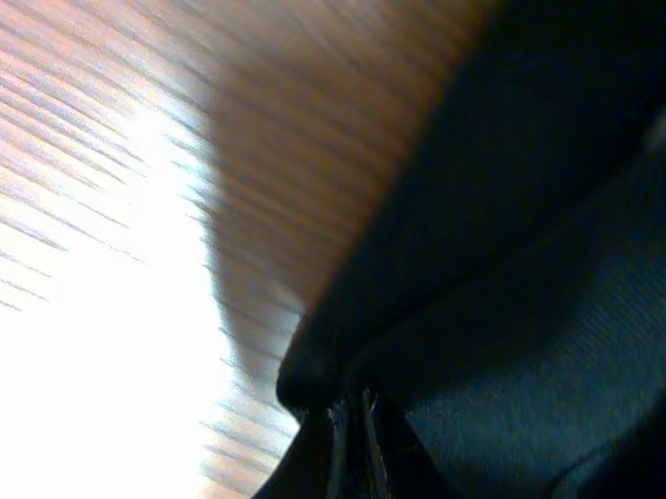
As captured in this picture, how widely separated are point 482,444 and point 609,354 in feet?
0.118

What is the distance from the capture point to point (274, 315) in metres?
0.094

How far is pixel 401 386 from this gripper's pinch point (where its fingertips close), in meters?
0.012

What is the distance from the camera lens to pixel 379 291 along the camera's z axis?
91 mm

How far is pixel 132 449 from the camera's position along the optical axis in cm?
11.1

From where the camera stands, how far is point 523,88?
7.4 cm

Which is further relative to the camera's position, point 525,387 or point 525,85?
point 525,387

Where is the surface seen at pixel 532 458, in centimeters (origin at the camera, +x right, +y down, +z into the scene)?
(4.9, 5.1, 10.7)

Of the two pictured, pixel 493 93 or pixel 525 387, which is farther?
pixel 525 387

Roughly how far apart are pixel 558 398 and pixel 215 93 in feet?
0.315

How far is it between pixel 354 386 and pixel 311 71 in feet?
0.210

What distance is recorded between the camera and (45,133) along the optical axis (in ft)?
0.260

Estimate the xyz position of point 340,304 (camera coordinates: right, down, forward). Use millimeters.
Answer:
(2, 11, 92)

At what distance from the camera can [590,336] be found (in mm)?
94

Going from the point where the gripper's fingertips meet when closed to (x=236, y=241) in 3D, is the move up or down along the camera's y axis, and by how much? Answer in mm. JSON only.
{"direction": "up", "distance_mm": 35}

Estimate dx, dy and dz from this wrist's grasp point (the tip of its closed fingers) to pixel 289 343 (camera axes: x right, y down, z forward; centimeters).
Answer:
(-1.3, -1.4, 0.2)

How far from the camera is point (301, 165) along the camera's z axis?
0.266ft

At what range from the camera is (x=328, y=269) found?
0.295 feet

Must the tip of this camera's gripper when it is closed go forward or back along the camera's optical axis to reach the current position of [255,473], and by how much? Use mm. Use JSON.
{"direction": "forward", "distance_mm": 19}

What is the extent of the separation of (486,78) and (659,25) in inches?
1.13

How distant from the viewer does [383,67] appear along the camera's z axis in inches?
2.90

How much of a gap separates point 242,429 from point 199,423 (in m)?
0.010

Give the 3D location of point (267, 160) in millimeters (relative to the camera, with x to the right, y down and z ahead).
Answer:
(-12, -16, 81)

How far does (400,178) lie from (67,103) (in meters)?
0.058
